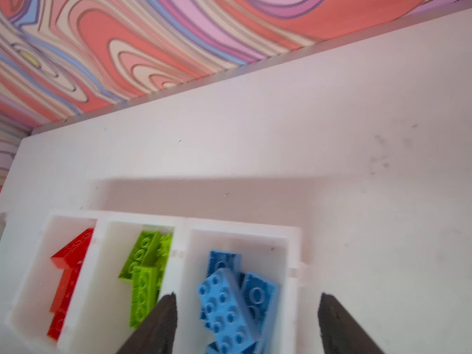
If the photo is rotated 180 degrees, on which side of the lime green lego @ (145, 274) does the blue lego @ (233, 325) appear, left or right? Left.
When passing the blue lego @ (233, 325) over to the lime green lego @ (145, 274), does the object travel leftward in the photo? Yes.
